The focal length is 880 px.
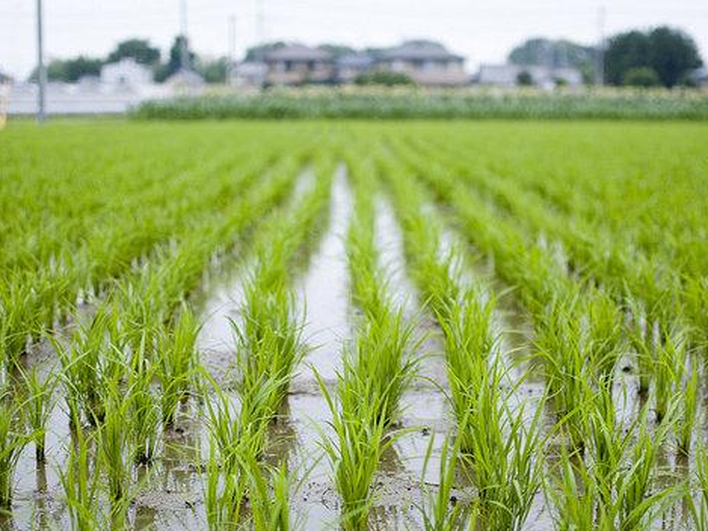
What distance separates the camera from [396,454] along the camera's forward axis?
296 centimetres

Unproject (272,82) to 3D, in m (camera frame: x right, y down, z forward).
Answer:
(-6.24, -14.05, 67.19)

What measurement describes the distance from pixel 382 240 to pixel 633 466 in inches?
212

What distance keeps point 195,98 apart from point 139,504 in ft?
114

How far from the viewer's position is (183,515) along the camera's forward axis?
2480mm

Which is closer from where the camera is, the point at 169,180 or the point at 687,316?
the point at 687,316

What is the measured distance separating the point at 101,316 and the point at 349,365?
3.11 ft

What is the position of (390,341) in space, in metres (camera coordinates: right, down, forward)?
(0.13, 0.27, 3.12)

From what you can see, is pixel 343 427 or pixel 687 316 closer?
pixel 343 427

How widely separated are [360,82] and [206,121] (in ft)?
85.6

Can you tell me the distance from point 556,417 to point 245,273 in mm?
3009

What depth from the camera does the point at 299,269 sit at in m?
6.26

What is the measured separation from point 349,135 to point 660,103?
20.4m

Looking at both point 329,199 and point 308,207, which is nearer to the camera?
point 308,207

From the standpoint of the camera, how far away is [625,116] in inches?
1501

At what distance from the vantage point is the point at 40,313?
3.85 metres

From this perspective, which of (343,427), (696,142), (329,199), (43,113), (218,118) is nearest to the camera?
(343,427)

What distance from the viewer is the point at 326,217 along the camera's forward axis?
28.9 feet

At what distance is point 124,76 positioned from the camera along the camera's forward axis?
74.1 m

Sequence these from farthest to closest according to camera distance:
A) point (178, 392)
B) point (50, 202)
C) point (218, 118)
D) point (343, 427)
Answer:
point (218, 118) → point (50, 202) → point (178, 392) → point (343, 427)

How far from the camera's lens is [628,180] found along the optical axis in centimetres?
1018

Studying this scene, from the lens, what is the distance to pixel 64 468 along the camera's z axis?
2.75 metres

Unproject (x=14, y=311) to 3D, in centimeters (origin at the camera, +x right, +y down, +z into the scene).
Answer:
(-135, 18, 351)
